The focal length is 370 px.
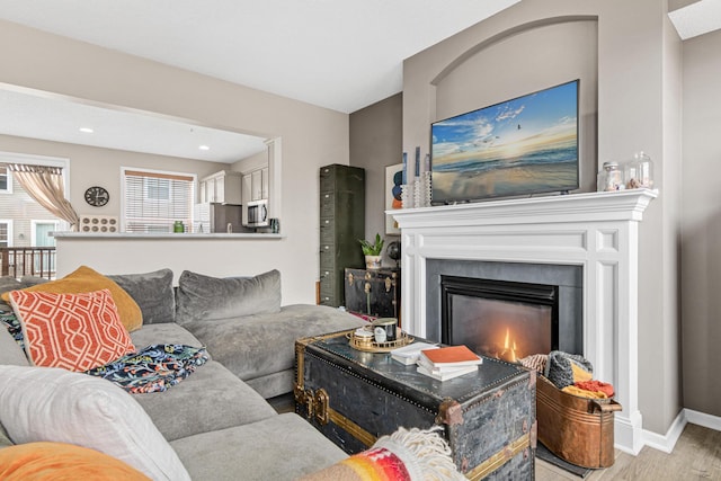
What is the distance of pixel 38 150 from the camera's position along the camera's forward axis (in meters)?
5.60

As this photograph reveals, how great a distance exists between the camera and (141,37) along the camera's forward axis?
3062 mm

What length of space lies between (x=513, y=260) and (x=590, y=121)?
998 millimetres

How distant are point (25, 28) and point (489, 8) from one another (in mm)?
3530

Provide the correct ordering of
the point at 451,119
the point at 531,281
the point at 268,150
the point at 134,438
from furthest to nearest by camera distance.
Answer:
the point at 268,150
the point at 451,119
the point at 531,281
the point at 134,438

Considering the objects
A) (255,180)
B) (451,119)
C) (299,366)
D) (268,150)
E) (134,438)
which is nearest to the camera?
(134,438)

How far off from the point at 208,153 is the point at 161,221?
161cm

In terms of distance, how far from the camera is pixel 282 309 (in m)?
3.07

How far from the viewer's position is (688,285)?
7.40 ft

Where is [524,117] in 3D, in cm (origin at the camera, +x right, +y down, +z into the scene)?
(109, -82, 247)

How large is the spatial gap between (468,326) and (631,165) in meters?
1.51

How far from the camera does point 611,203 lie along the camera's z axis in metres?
2.02

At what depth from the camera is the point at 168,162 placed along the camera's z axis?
6898mm

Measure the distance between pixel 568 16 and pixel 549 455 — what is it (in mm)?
2596

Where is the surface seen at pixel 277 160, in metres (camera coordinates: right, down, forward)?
(-0.97, -0.93, 4.34)

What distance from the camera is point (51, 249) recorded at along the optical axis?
5926mm

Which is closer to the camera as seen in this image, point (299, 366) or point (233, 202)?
point (299, 366)

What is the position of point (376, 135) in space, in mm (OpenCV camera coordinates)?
(196, -1260, 4477)

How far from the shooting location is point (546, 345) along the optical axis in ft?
7.82

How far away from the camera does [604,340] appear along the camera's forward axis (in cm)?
207

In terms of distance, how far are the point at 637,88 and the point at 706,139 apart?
0.58 metres

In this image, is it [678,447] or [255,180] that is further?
[255,180]

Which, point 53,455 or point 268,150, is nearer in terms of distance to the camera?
point 53,455
